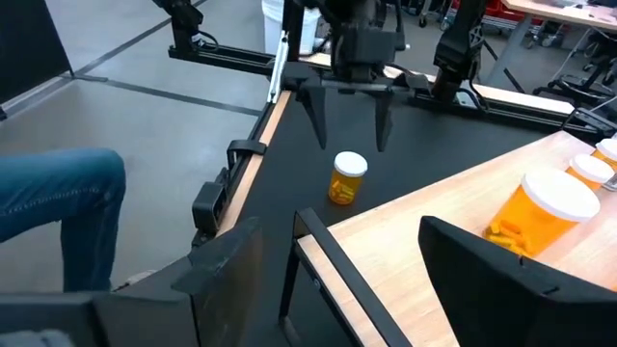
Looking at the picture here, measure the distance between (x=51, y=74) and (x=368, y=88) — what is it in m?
2.51

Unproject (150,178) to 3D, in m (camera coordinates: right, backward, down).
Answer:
(-0.810, -1.576, 0.021)

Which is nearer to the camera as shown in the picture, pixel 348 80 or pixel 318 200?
pixel 348 80

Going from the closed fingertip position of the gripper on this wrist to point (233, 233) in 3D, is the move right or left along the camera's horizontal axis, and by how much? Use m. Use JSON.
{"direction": "left", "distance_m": 0.032}

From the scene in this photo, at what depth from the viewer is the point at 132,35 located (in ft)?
9.28

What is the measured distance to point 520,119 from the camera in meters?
0.69

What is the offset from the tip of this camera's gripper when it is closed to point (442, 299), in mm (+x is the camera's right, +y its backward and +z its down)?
(29, 18, 18)

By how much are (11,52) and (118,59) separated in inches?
29.36

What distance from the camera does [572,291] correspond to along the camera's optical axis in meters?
0.06

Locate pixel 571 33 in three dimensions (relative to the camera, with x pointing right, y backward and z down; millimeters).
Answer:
(2959, -3489, -1601)

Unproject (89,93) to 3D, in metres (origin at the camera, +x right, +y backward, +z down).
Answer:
(-1.475, -2.057, -0.539)

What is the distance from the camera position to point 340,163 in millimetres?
424

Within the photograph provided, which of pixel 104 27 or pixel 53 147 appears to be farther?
pixel 104 27

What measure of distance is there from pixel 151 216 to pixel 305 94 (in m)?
1.29

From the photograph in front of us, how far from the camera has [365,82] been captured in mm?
386

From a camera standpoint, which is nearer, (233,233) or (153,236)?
(233,233)

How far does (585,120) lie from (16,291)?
1.83 metres

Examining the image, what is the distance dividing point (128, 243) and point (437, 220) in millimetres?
1465

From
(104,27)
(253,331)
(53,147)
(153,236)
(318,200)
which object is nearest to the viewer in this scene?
(253,331)

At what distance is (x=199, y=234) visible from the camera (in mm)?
388

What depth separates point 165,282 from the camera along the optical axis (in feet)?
0.20

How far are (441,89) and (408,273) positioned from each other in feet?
1.91

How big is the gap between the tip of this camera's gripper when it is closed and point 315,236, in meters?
0.09

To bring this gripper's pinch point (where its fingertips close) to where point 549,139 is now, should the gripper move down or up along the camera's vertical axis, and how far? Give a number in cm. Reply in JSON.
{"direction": "up", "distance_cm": 6.3}

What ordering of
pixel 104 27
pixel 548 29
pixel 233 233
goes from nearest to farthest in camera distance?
pixel 233 233, pixel 104 27, pixel 548 29

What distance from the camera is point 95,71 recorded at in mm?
2269

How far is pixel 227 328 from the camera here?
7.5cm
